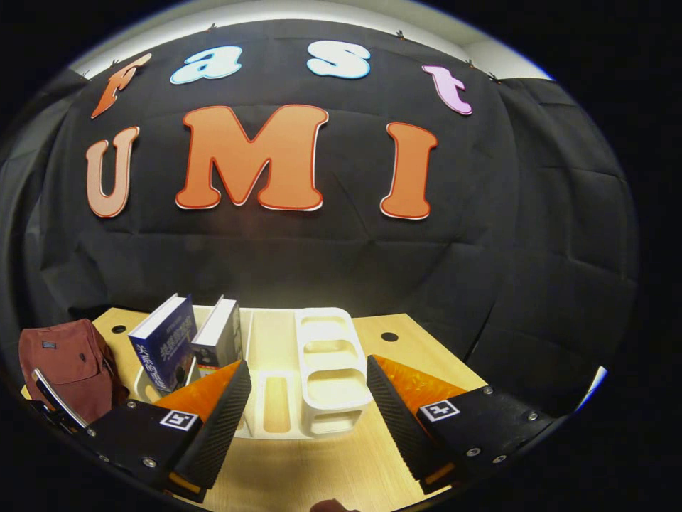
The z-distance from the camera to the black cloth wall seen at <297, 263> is 22.6in.
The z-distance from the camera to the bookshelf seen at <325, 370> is 11.2in.
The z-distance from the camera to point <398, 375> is 4.5in.
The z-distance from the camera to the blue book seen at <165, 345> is 8.3in.
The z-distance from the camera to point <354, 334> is 14.2in.
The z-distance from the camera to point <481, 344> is 32.3in.
